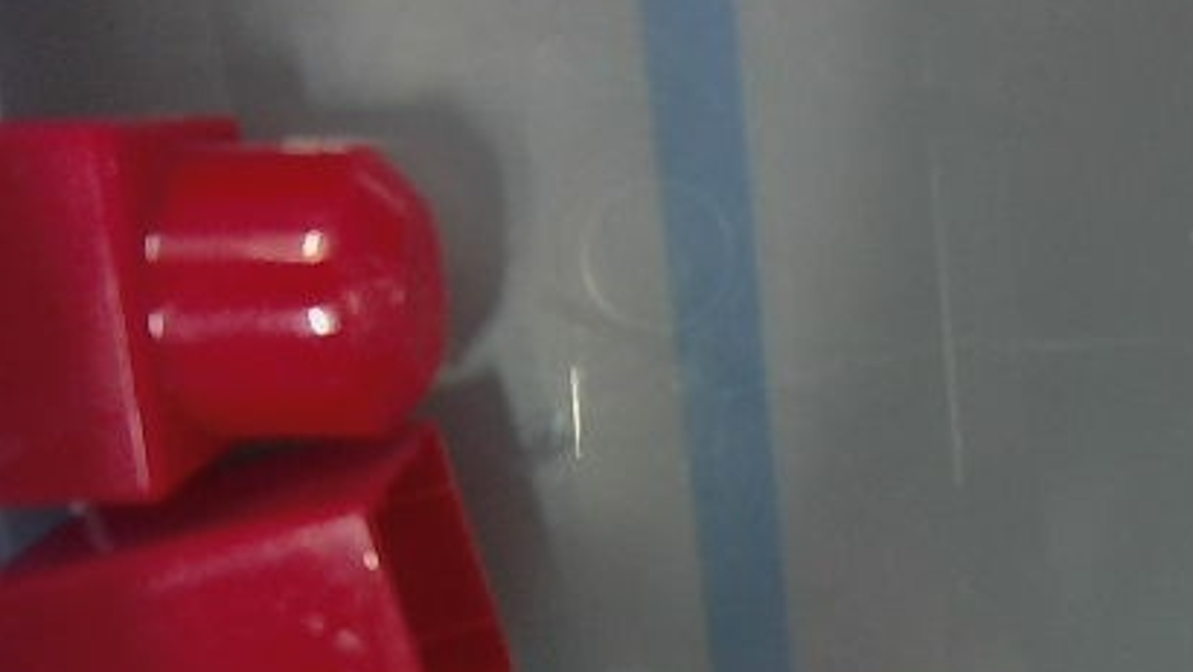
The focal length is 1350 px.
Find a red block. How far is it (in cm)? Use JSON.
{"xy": [100, 304], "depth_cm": 11.0}
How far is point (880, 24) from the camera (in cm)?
14.6
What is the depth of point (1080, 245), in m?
0.155
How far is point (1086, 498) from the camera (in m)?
0.164
